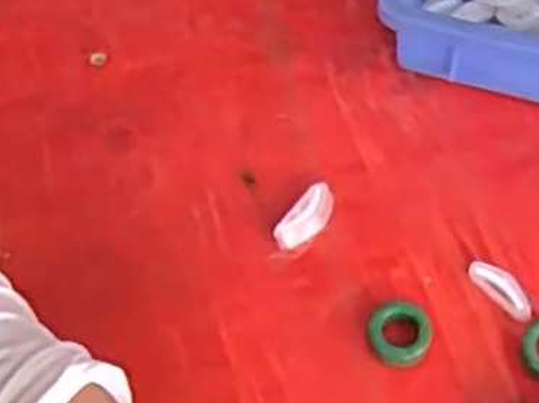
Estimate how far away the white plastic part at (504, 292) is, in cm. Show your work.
Opposite edges: (471, 262), (532, 317)
True size ≈ 4.2 cm
Apparent size = √((532 − 471)² + (317 − 262)²) = 82 px
Focal length ≈ 970 px
Depth = focal length × true size ÷ apparent size = 970 × 4.2 ÷ 82 = 49.7 cm
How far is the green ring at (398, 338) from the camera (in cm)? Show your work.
Opposite edges: (399, 300), (399, 369)
True size ≈ 3.5 cm
Apparent size = 369 − 300 = 69 px
Depth = focal length × true size ÷ apparent size = 970 × 3.5 ÷ 69 = 49.2 cm
